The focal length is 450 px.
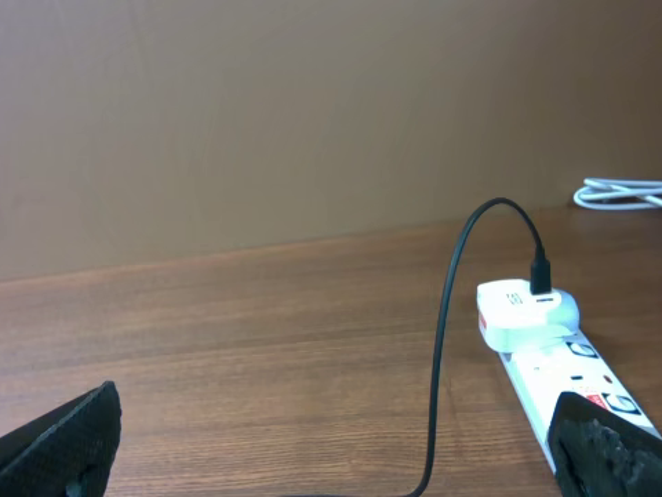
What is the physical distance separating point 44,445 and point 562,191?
65.3 cm

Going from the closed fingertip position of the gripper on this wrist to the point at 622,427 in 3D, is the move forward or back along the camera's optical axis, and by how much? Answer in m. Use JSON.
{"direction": "back", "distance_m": 0.021}

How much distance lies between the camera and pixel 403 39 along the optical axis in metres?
0.523

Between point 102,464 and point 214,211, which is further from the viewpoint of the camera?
point 214,211

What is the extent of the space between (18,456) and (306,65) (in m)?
0.534

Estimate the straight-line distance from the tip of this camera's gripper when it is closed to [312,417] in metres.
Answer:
0.264

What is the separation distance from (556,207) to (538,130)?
0.369 feet

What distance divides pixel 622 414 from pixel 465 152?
386 mm

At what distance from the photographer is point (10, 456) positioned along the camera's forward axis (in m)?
0.065

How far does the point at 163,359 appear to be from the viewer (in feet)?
1.428

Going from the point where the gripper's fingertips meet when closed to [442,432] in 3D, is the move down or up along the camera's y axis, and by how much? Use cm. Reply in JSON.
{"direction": "down", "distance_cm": 9.4}

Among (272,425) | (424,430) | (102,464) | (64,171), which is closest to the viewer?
(102,464)

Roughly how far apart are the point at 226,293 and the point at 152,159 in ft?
0.691

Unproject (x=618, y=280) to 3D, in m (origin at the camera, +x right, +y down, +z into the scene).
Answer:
(0.285, 0.032, 0.437)

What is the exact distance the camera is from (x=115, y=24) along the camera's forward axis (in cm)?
51.8

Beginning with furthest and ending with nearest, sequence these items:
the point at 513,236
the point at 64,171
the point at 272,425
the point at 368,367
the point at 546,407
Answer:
the point at 64,171
the point at 513,236
the point at 368,367
the point at 272,425
the point at 546,407

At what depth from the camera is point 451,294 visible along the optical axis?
18.16 inches

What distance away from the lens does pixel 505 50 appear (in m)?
0.527

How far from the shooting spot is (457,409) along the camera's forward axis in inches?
12.85

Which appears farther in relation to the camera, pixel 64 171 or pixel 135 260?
pixel 135 260

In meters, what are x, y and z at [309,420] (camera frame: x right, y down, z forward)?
(-0.016, 0.130, 0.338)

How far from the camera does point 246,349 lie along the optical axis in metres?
0.429

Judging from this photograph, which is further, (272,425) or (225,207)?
(225,207)

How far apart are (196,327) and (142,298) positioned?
0.120 metres

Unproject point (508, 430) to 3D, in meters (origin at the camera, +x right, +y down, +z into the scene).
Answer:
(0.121, 0.124, 0.304)

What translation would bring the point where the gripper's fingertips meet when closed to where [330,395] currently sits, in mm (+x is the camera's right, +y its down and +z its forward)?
(-1, 83, 264)

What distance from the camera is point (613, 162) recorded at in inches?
23.04
